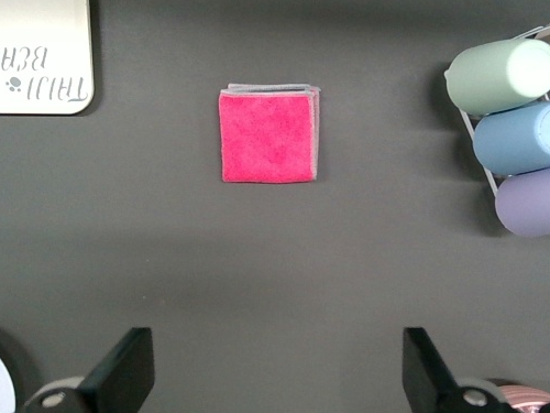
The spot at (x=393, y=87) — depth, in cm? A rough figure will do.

Approximately 53 cm.

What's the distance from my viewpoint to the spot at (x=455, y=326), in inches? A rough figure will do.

Roughly 23 in.

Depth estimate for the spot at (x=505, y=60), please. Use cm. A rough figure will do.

It's about 37 cm away.

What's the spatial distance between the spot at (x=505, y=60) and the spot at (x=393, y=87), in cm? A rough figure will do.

The distance is about 17 cm.

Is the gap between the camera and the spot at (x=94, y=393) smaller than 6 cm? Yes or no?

No

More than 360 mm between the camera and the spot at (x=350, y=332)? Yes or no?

Yes

